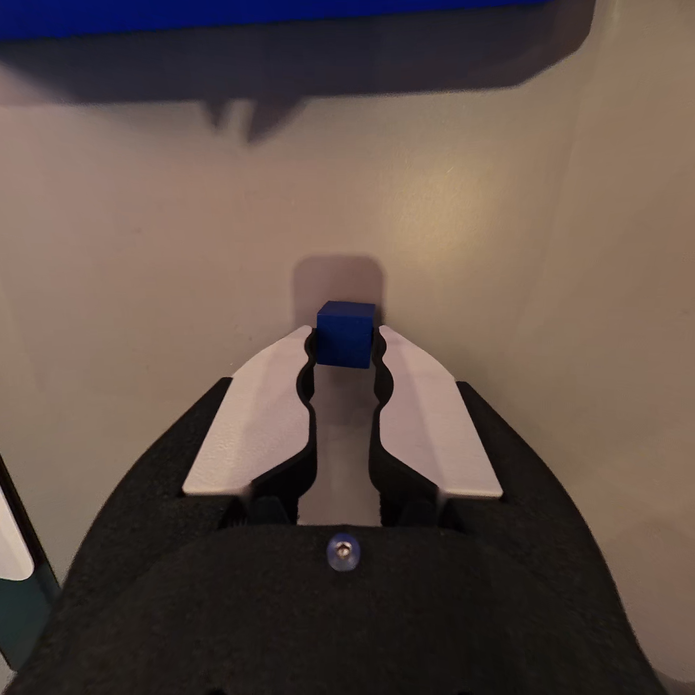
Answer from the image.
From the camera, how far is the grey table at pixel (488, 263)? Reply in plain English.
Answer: Its depth is about 14.3 centimeters.
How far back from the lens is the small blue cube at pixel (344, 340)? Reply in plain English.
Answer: Looks like 13.2 centimeters.
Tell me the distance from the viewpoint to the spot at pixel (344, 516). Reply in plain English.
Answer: Its depth is about 20.3 centimeters.
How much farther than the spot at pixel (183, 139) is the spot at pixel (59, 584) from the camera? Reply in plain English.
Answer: It's 12.4 centimeters farther away.
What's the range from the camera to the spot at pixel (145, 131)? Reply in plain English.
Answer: 14.3 centimeters.
